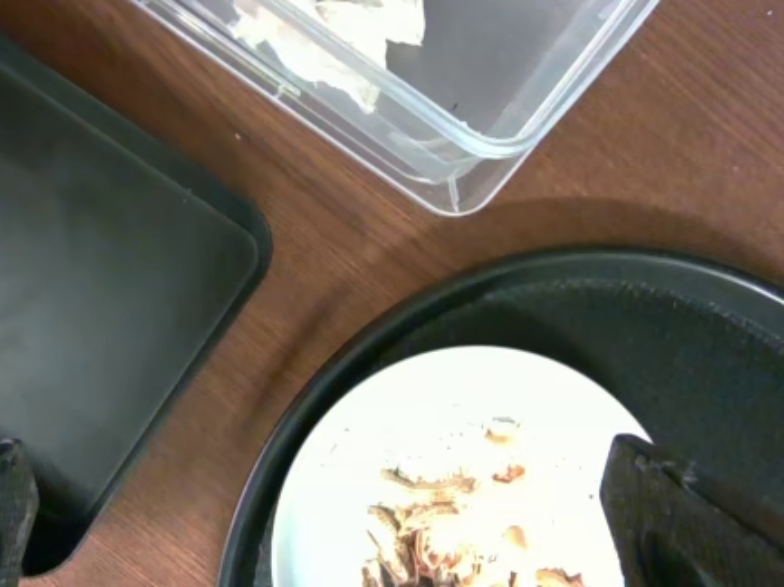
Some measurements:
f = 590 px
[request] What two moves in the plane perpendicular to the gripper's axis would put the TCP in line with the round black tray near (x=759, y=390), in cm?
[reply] right 21.6, down 11.1
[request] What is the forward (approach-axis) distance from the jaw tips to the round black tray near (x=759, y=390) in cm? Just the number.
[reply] 16.1
